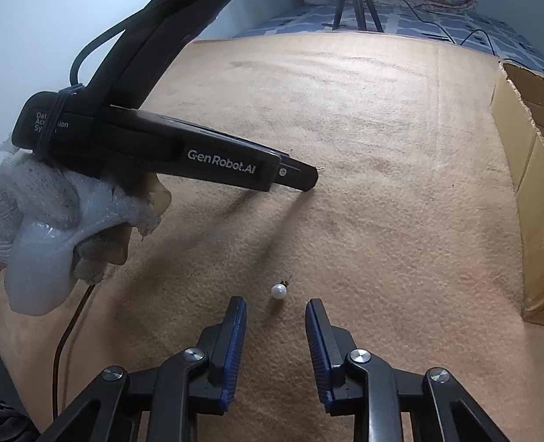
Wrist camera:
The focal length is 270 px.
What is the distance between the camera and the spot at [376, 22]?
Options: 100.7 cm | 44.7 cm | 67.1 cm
44.7 cm
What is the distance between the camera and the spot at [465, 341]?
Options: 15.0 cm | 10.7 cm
10.7 cm
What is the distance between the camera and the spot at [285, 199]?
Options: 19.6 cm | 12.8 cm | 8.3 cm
19.6 cm
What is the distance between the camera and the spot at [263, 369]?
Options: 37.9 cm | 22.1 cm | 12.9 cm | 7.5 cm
12.9 cm
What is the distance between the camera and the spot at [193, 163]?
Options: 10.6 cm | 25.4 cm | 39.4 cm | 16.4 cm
10.6 cm
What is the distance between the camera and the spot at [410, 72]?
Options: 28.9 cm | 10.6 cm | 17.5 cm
28.9 cm
